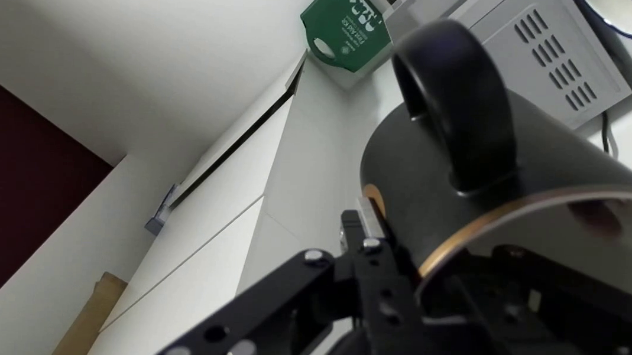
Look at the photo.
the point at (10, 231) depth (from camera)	1379mm.
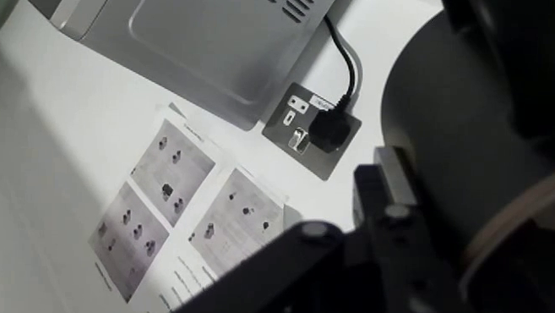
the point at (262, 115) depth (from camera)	723mm.
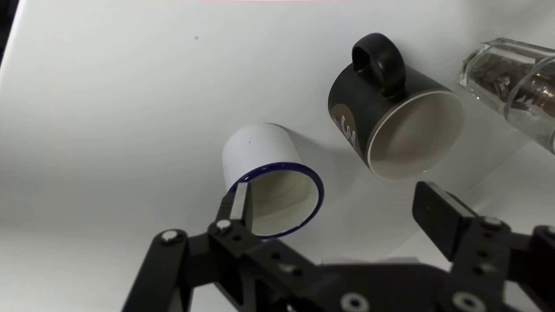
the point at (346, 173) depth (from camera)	376mm.
